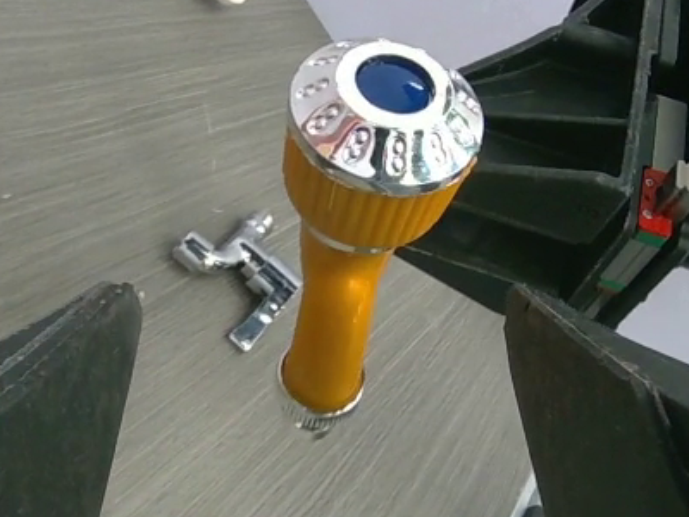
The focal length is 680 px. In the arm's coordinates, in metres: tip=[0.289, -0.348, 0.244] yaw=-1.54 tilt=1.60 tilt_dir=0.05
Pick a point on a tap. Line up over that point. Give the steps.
Tap: pixel (345, 280)
Spot straight below the gripper: (322, 305)
Offset right in the image ~ 0.003 m
Offset up in the image ~ 0.006 m
Image right, in the arm's axes = (cos(yaw), sin(yaw)) = (cos(-1.54), sin(-1.54)) = (0.031, -1.000)
Image up, in the arm's axes = (-sin(yaw), cos(yaw)) = (1.000, 0.031)
Move = offset right * image right + offset up * image up = 0.003 * (0.031, -1.000) + 0.006 * (1.000, 0.031) = (0.006, -0.003) m
Target = tip + move = (0.289, -0.348) + (0.006, -0.003) = (0.295, -0.351) m
Length of the move = sqrt(0.006**2 + (-0.003)**2) = 0.007 m
Lined up before moving (within 0.02 m)? 0.007 < 0.02, so yes
